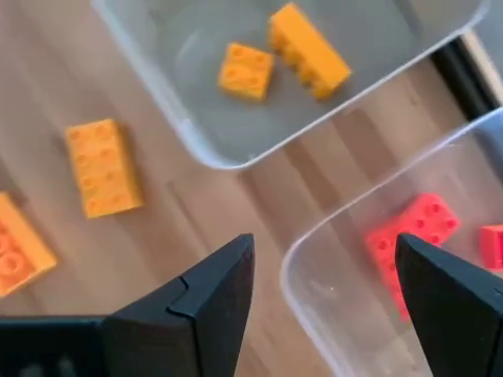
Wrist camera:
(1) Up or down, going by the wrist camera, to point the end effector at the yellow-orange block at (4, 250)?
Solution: Down.
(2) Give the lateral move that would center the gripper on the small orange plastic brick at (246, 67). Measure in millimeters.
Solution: Left 46 millimetres.
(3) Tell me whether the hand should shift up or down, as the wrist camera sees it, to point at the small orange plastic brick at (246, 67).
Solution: Up.
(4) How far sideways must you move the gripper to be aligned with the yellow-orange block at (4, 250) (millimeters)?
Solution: Left 208 millimetres.
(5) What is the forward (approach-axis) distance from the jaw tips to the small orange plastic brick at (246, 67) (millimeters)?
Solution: 157 millimetres.
